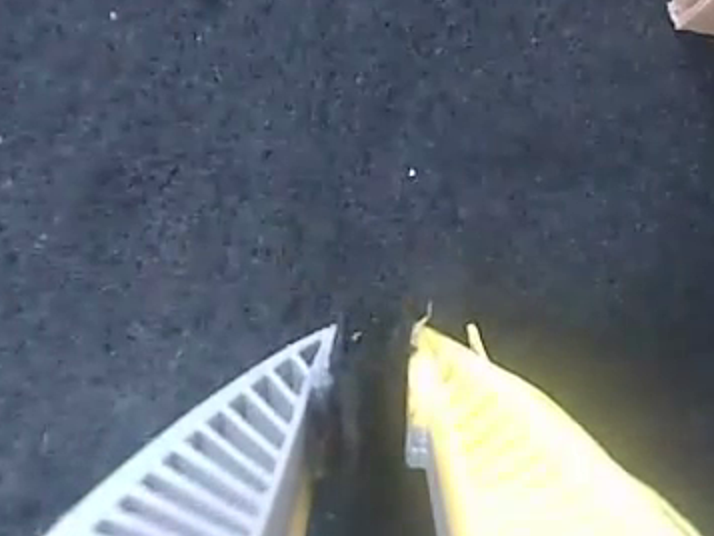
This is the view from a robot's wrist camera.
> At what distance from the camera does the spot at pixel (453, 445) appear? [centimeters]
10.4
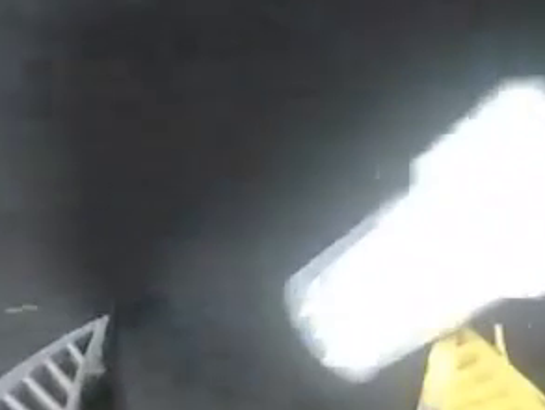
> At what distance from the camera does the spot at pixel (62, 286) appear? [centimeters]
12.8
